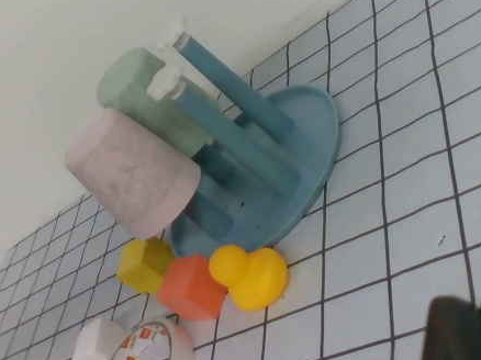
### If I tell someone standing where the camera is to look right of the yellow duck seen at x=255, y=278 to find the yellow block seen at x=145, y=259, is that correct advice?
no

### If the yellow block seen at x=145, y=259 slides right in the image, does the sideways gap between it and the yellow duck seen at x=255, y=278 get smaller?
yes

